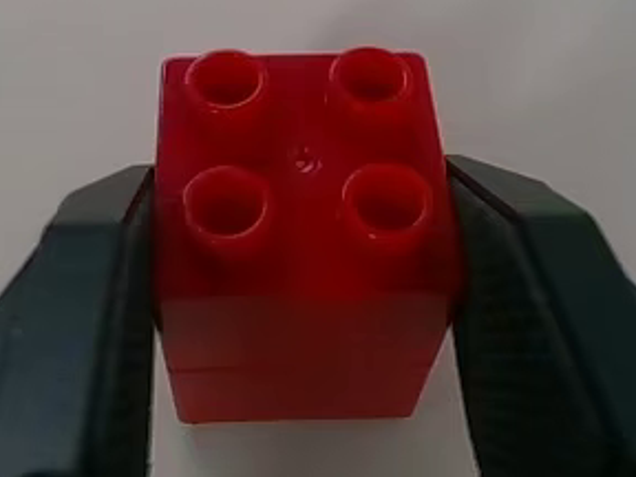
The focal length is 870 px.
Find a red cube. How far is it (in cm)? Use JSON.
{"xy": [303, 232], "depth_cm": 8.4}
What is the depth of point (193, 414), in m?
0.105
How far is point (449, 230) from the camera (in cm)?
8.4
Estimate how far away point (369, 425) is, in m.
0.106
